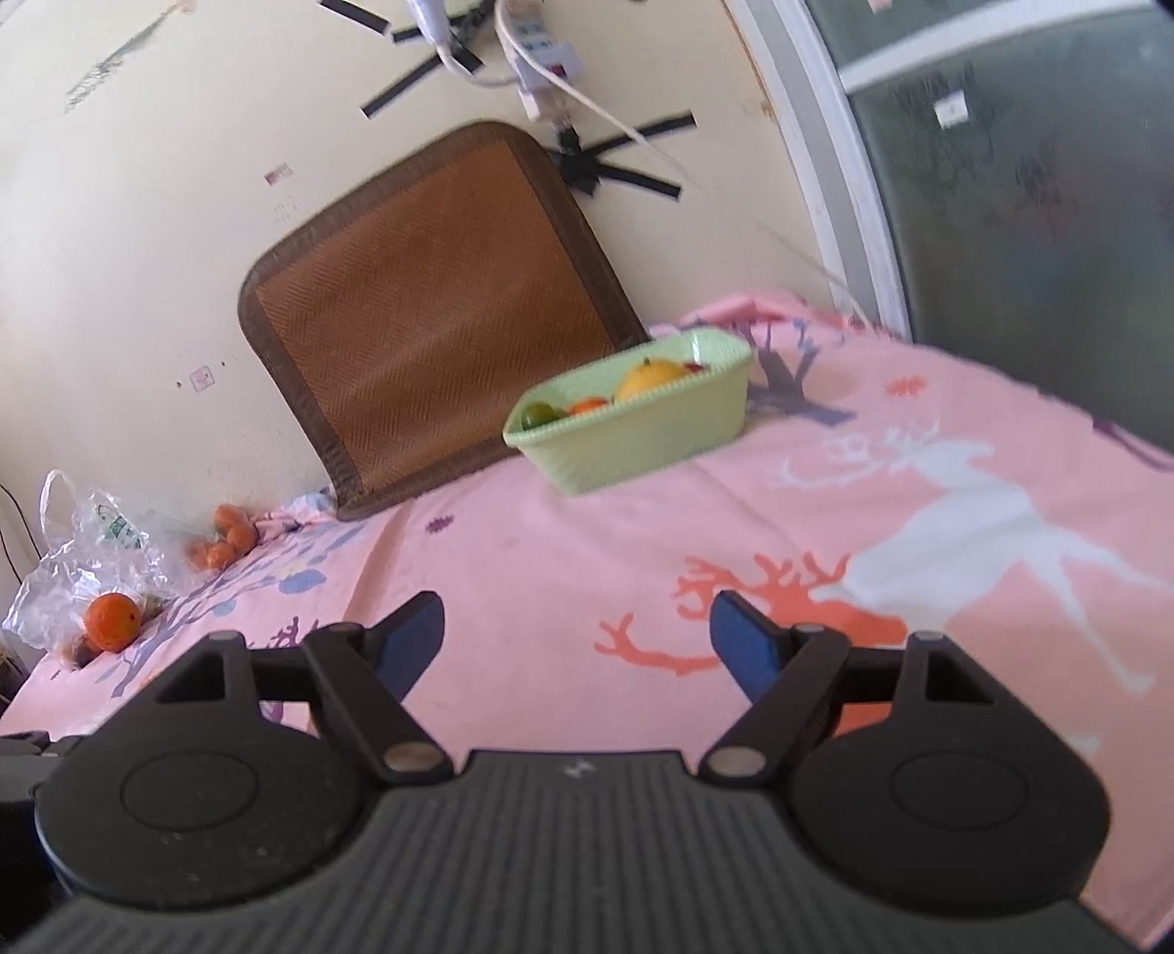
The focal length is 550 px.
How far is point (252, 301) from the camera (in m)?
0.527
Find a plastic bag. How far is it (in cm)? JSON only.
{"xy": [108, 551], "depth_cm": 49.8}
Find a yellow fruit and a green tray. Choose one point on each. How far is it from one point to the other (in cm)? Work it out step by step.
Yellow fruit: at (654, 372), depth ≈ 34.9 cm
Green tray: at (690, 415), depth ≈ 33.7 cm
Gap in the image plane ≈ 3.6 cm
Depth gap = 34.9 − 33.7 = 1.2 cm
Straight-line distance = √(gap in the image plane² + depth gap²) = √(3.6² + 1.2²) = 3.8 cm
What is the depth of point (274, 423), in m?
0.592
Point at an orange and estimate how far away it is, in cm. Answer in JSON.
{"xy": [116, 624], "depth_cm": 41.3}
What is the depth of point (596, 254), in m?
0.544
